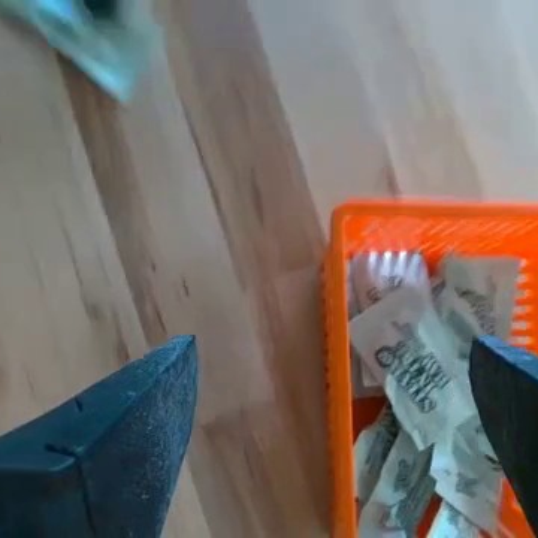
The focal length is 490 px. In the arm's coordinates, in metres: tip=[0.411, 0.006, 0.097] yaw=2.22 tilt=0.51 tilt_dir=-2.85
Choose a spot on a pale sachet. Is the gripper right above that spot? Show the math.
Pale sachet: at (404, 344)
Where the gripper would land: (271, 342)
Error right in the picture ≈ 0.050 m
Error up in the picture ≈ 0.000 m
Picture right, in the arm's axes = (cos(yaw), sin(yaw)) = (cos(2.22), sin(2.22)) = (-0.605, 0.797)
Picture up, in the arm's axes = (-sin(yaw), cos(yaw)) = (-0.797, -0.605)
Move = error right · picture right + error up · picture up = 0.050 · (-0.605, 0.797) + 0.000 · (-0.797, -0.605) = (-0.030, 0.040) m
Goal = tip + move = (0.411, 0.006) + (-0.030, 0.040) = (0.381, 0.046) m
Distance to move = √((-0.030)² + 0.040²) = 0.050 m
Lined up (within 0.02 m)? 0.050 ≥ 0.02, so no
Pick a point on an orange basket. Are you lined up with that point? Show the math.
Orange basket: at (537, 232)
Where the gripper would land: (271, 342)
Error right in the picture ≈ 0.108 m
Error up in the picture ≈ 0.046 m
Picture right, in the arm's axes = (cos(yaw), sin(yaw)) = (cos(2.22), sin(2.22)) = (-0.605, 0.797)
Picture up, in the arm's axes = (-sin(yaw), cos(yaw)) = (-0.797, -0.605)
Move = error right · picture right + error up · picture up = 0.108 · (-0.605, 0.797) + 0.046 · (-0.797, -0.605) = (-0.102, 0.058) m
Goal = tip + move = (0.411, 0.006) + (-0.102, 0.058) = (0.309, 0.064) m
Distance to move = √((-0.102)² + 0.058²) = 0.117 m
Lined up (within 0.02 m)? 0.117 ≥ 0.02, so no
